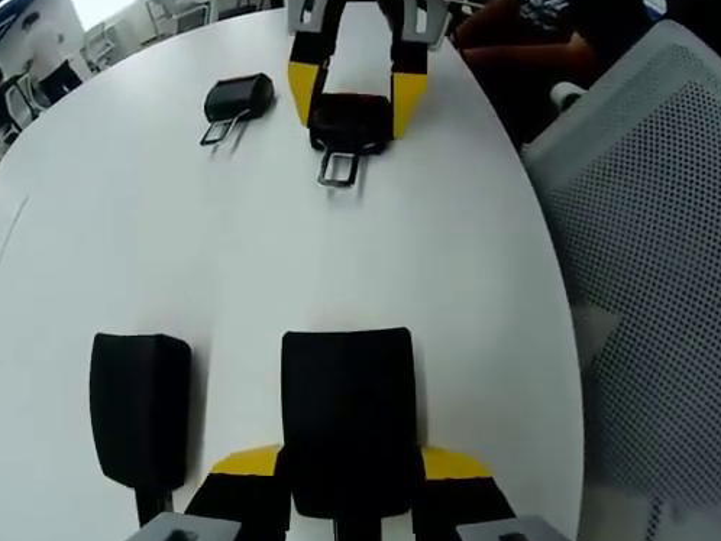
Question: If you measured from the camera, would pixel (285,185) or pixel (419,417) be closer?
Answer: Pixel (419,417)

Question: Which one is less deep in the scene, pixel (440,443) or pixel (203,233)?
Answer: Pixel (440,443)

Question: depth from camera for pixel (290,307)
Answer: About 14.2 centimetres

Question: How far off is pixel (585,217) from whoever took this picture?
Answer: About 16.5 centimetres

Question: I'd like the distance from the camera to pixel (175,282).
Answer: About 14.7 centimetres

